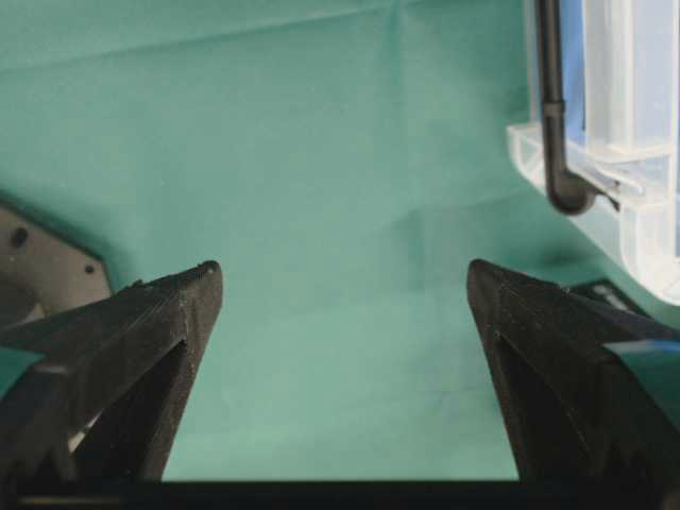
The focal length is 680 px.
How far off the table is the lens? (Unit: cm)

Roughly 36.3 centimeters

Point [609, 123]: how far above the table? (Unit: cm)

Roughly 14.7 centimeters

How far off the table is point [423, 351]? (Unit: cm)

Roughly 0.0 centimeters

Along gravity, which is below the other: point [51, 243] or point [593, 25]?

Point [51, 243]

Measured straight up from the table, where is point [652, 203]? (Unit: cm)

Roughly 15.1 centimeters

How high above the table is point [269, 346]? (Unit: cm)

Roughly 0.0 centimeters

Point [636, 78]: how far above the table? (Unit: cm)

Roughly 15.0 centimeters

